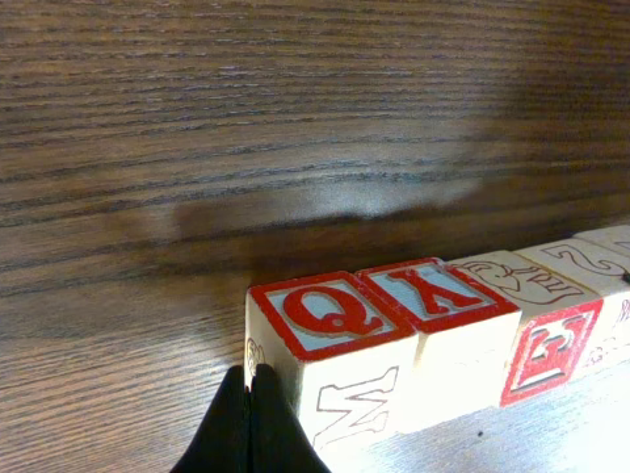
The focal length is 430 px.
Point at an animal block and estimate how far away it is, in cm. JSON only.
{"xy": [558, 304], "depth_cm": 10.9}
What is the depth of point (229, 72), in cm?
8.4
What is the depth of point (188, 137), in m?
0.086
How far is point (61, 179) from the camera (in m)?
0.080
